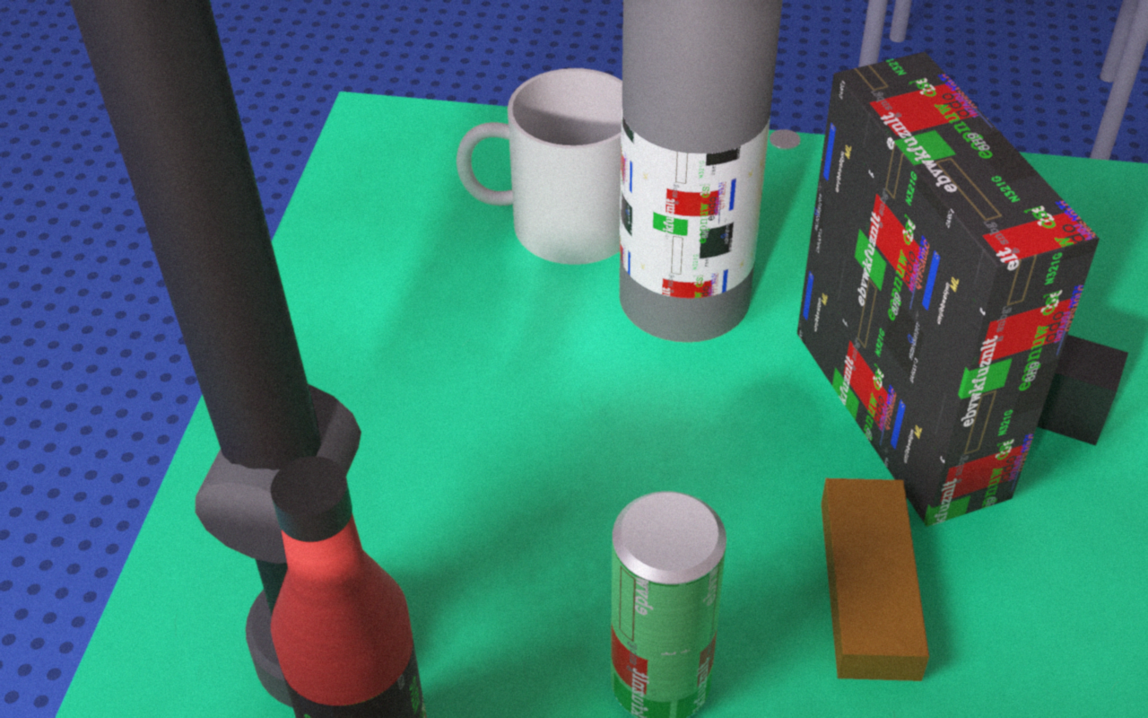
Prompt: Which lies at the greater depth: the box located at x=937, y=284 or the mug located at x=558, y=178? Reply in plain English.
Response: Between the mug located at x=558, y=178 and the box located at x=937, y=284, the one that lies farther from the camera is the mug.

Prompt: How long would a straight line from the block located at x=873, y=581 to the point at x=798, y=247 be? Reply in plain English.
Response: Straight-line distance, the block located at x=873, y=581 to the point at x=798, y=247: 11.7 inches.

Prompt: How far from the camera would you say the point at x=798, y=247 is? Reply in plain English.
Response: Seen from the camera, the point at x=798, y=247 lies at a depth of 39.5 inches.

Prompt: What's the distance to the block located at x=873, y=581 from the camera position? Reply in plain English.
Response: The block located at x=873, y=581 appears at a camera distance of 30.7 inches.

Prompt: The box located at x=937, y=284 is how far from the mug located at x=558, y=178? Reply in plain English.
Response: The 3D distance between the mug located at x=558, y=178 and the box located at x=937, y=284 comes to 11.3 inches.

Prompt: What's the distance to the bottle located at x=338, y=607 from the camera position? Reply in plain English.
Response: The range from the camera to the bottle located at x=338, y=607 is 23.6 inches.

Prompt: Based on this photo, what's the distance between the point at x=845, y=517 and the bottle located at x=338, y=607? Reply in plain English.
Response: A straight line from the point at x=845, y=517 to the bottle located at x=338, y=607 would be 12.9 inches long.

